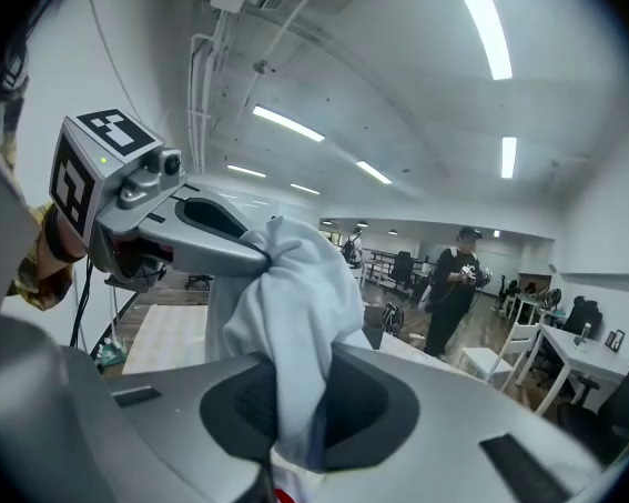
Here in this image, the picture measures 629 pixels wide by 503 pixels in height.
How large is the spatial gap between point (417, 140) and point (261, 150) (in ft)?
13.696

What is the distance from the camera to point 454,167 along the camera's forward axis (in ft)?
9.252

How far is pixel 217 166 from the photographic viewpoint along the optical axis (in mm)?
4572

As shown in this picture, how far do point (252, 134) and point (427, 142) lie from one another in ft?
13.149

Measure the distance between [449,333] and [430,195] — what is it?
150.78 inches

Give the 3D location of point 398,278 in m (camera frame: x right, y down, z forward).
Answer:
(2.171, 0.679, 4.003)

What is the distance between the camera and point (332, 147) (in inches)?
150.20

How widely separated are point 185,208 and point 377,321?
0.713 m

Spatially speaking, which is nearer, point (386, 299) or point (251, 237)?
point (251, 237)

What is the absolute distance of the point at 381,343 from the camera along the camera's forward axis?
23.11 inches

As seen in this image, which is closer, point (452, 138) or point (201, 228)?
point (201, 228)

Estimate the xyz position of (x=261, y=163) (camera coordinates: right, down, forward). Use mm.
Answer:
(-1772, -2925, 5112)

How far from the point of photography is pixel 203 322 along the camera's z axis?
0.569 metres

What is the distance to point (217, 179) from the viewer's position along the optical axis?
15.259 feet

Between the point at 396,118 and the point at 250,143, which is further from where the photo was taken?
the point at 250,143

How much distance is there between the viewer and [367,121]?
8.481 ft

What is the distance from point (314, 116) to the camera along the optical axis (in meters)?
2.786

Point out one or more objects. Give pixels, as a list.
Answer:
- cloth [294,308]
